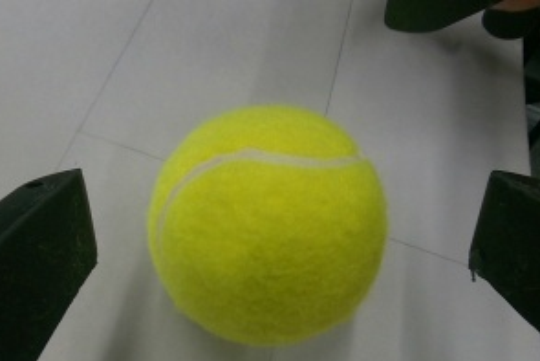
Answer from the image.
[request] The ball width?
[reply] 5.9 centimeters
